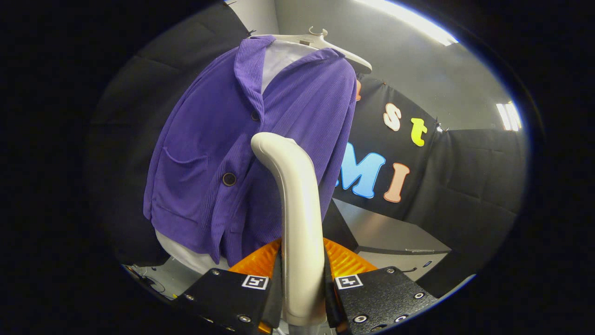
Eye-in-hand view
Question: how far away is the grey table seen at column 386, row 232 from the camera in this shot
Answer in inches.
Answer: 13.6 in

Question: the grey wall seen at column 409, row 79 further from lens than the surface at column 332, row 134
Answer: yes

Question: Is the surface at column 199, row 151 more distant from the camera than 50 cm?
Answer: no

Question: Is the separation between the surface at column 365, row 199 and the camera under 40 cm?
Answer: no

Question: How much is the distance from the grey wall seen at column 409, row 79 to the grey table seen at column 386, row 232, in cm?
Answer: 160.8 cm

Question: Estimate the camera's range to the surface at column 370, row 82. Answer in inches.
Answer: 33.3 in

